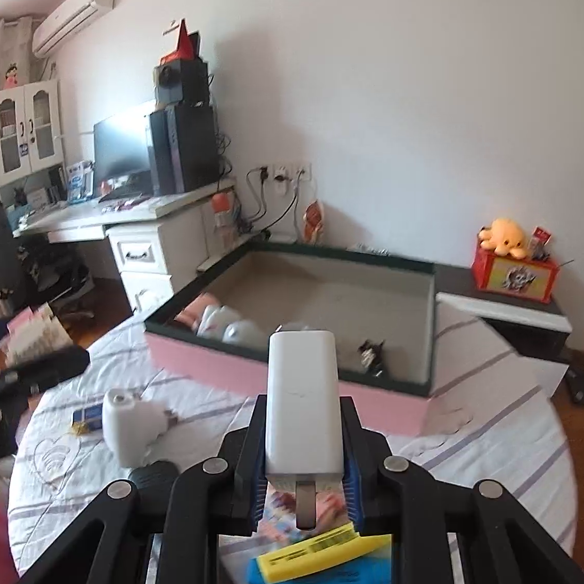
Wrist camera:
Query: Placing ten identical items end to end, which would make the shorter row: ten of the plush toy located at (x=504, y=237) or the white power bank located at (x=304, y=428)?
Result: The white power bank
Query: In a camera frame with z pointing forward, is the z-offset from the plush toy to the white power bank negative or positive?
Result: Negative
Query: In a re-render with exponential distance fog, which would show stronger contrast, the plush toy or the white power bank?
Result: The white power bank
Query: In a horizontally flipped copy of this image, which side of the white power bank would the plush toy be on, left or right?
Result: Left
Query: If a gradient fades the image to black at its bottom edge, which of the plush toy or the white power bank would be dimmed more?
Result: The white power bank
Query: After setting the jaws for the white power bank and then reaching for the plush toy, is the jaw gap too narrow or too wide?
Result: Too narrow
